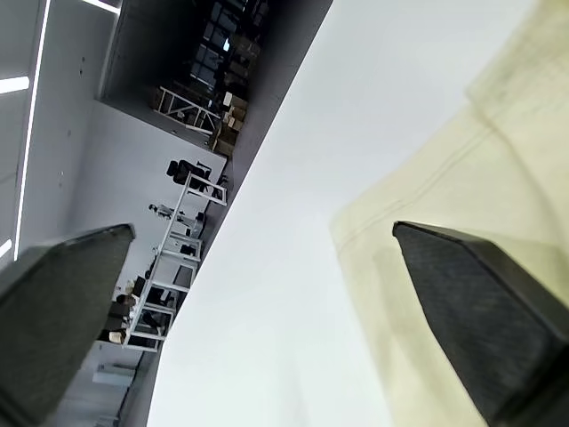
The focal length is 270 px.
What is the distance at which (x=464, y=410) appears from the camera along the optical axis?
0.074 metres

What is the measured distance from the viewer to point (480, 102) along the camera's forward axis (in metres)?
0.105

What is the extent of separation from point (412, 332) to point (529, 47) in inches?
4.31

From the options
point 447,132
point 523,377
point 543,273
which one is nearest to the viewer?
point 523,377

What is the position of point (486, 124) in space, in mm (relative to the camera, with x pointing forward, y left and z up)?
(99, -75, 36)

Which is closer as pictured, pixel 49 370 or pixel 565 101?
pixel 49 370

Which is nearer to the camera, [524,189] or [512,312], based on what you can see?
[512,312]

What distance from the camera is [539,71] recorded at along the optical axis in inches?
3.42

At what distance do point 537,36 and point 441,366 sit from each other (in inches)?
4.62

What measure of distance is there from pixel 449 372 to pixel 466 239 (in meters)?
0.044

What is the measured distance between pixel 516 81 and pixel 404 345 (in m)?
0.102

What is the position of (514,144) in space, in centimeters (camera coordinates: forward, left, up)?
(8.7, -7.5, 2.6)

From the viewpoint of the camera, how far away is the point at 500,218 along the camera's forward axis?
83 millimetres

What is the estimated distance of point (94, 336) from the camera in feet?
0.240

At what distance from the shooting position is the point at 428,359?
88mm

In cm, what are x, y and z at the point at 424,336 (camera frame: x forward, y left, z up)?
(9.2, -4.8, -3.8)

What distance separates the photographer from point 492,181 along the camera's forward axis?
0.294ft

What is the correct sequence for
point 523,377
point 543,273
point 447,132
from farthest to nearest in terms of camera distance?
1. point 447,132
2. point 543,273
3. point 523,377

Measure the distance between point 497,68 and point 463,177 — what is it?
0.046m

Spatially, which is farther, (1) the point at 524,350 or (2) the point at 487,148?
(2) the point at 487,148

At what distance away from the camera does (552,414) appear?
44 mm

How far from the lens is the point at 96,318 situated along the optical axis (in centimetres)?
7.4
